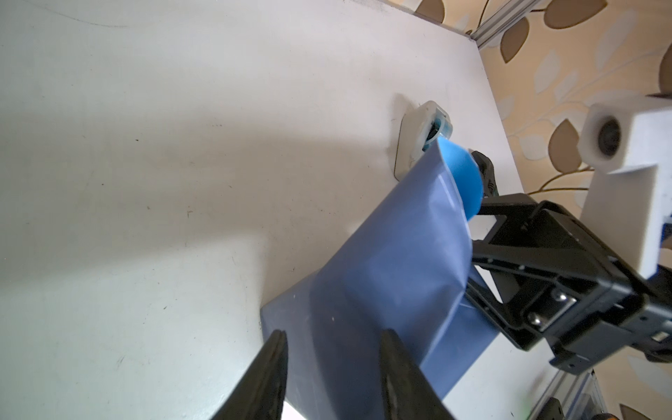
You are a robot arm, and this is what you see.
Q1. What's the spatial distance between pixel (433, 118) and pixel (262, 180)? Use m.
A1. 0.253

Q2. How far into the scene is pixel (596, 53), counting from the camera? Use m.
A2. 0.475

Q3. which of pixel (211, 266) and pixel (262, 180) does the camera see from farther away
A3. pixel (262, 180)

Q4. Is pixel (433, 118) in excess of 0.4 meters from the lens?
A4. Nope.

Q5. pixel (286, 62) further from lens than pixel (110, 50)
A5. Yep.

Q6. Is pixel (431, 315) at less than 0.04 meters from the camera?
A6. Nope.

